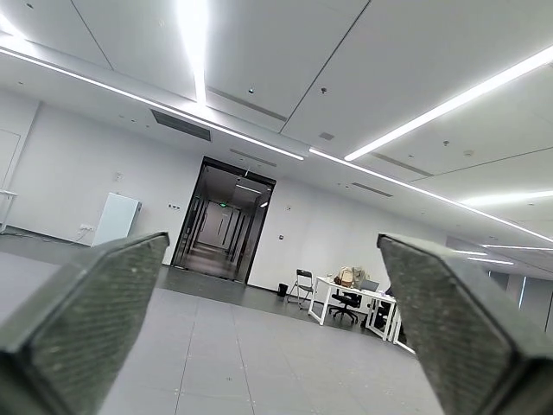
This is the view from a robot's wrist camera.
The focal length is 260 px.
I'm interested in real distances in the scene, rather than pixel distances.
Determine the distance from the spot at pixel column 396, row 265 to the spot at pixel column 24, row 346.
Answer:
About 94 millimeters
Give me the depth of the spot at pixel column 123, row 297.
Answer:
About 72 millimeters
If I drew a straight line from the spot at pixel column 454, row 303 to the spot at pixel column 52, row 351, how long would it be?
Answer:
About 88 millimeters
